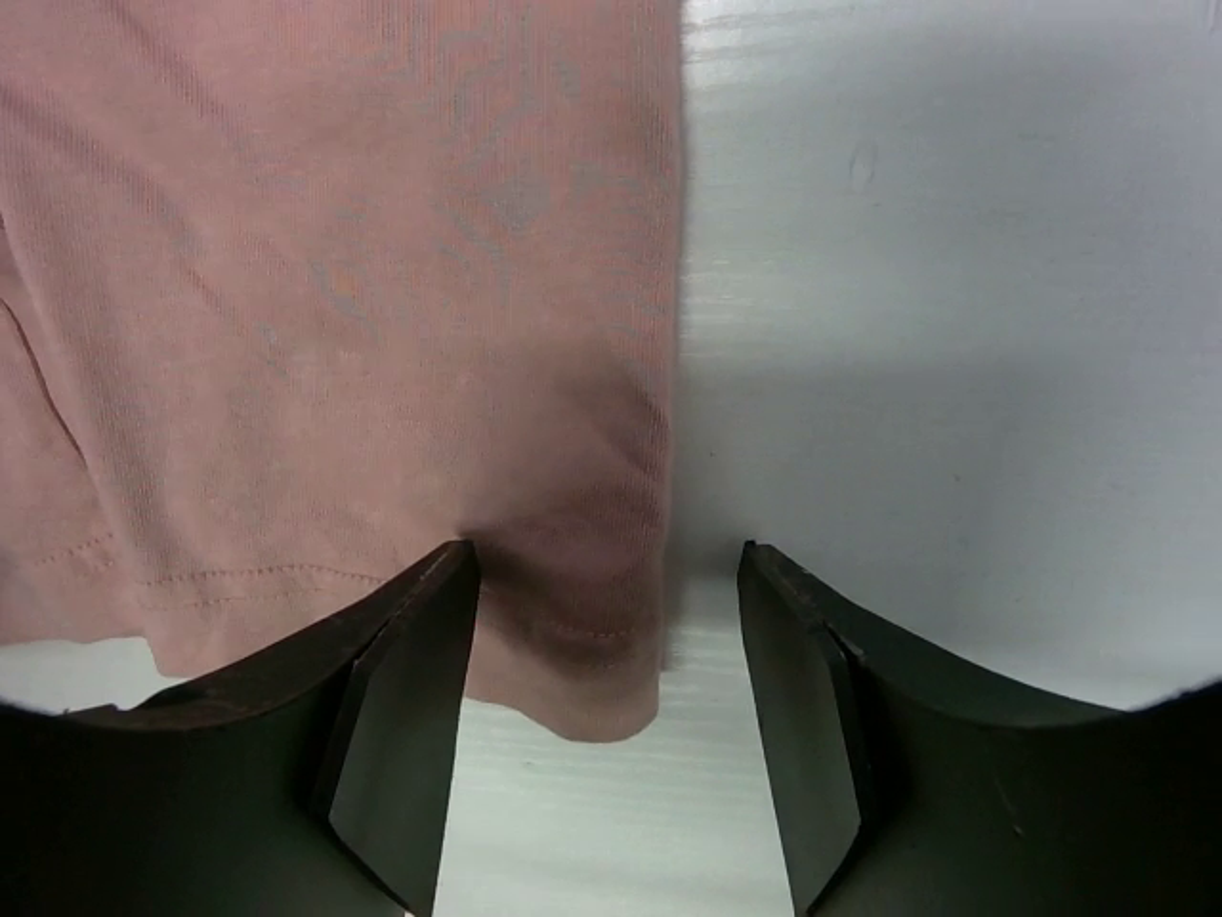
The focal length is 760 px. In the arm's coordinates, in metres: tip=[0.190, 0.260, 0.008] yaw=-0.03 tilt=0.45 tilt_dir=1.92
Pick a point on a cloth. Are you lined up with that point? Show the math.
Cloth: at (340, 253)
Spot straight below the gripper: (606, 555)
Error right in the image ≈ -0.050 m
Error up in the image ≈ 0.058 m
Image right, in the arm's axes = (cos(yaw), sin(yaw)) = (cos(-0.03), sin(-0.03)) = (1.000, -0.030)
Image up, in the arm's axes = (-sin(yaw), cos(yaw)) = (0.030, 1.000)
Move = error right × image right + error up × image up = -0.050 × (1.000, -0.030) + 0.058 × (0.030, 1.000) = (-0.048, 0.060) m
Target = tip + move = (0.190, 0.260) + (-0.048, 0.060) = (0.142, 0.320) m
Distance to move = √((-0.048)² + 0.060²) = 0.077 m
Lined up (within 0.02 m)? 0.077 ≥ 0.02, so no
